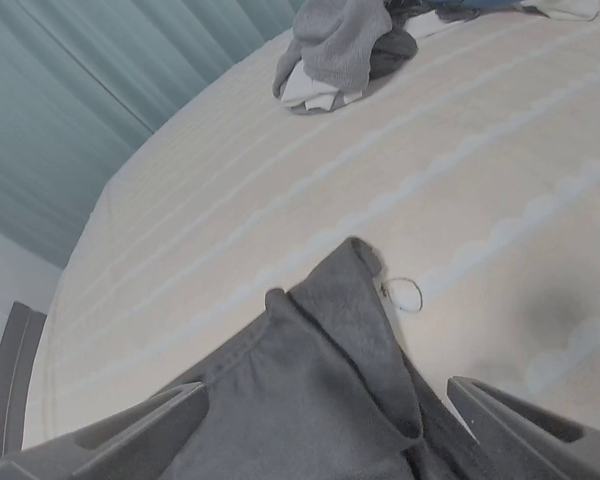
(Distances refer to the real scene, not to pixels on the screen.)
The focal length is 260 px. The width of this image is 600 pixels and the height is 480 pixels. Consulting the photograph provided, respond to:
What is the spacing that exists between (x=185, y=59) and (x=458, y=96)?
142.7 centimetres

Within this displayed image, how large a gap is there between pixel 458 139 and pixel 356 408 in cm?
21.0

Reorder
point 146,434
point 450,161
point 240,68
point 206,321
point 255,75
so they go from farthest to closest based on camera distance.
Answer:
point 240,68 → point 255,75 → point 206,321 → point 450,161 → point 146,434

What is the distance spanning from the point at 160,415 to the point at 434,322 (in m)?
0.137

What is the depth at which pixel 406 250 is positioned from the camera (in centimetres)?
16.6

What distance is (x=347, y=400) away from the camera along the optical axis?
4.68 inches

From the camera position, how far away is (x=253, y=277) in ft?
0.755

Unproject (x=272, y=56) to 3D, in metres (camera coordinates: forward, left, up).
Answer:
(0.716, 0.090, 0.561)

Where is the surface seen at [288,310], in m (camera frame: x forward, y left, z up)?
(0.159, 0.007, -0.043)

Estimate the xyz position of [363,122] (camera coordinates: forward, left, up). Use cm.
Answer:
(26.7, -6.7, 12.8)

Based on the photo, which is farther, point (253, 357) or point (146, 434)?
point (253, 357)

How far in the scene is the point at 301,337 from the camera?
151 millimetres

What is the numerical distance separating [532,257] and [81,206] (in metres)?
2.248

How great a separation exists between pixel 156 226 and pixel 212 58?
1.188 meters

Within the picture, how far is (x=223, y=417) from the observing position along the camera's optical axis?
0.158 meters

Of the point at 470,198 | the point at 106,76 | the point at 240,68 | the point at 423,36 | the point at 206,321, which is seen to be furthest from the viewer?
the point at 106,76

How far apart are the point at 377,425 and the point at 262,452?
2.91 inches

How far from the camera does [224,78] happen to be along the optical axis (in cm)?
94.5

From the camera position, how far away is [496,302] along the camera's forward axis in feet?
0.389

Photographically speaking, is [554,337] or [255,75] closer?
[554,337]

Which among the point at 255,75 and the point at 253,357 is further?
the point at 255,75

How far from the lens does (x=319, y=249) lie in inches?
8.08

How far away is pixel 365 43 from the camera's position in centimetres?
24.5
